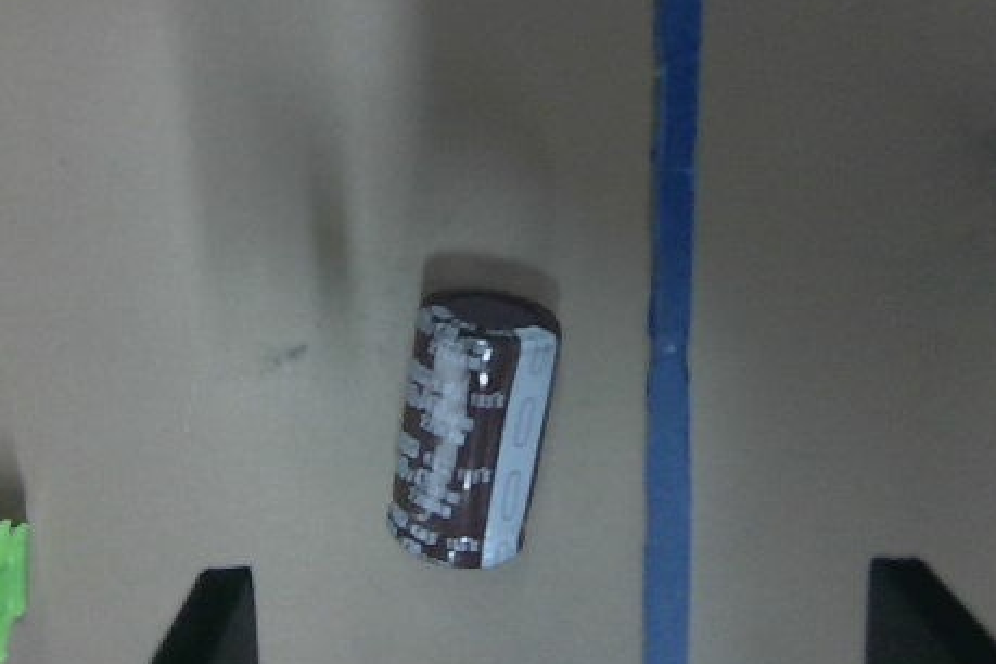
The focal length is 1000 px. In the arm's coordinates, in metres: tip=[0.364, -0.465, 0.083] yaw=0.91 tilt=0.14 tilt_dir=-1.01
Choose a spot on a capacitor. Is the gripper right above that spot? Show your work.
Capacitor: pixel (484, 352)
Spot straight below the gripper: (545, 453)
Error right in the image ≈ -0.012 m
Error up in the image ≈ 0.024 m
Image right, in the arm's axes = (cos(yaw), sin(yaw)) = (cos(0.91), sin(0.91)) = (0.614, 0.790)
Image up, in the arm's axes = (-sin(yaw), cos(yaw)) = (-0.790, 0.614)
Move = error right · image right + error up · image up = -0.012 · (0.614, 0.790) + 0.024 · (-0.790, 0.614) = (-0.026, 0.005) m
Goal = tip + move = (0.364, -0.465) + (-0.026, 0.005) = (0.338, -0.460) m
Length of the move = √((-0.026)² + 0.005²) = 0.026 m
Lined up (within 0.02 m)? 0.026 ≥ 0.02, so no
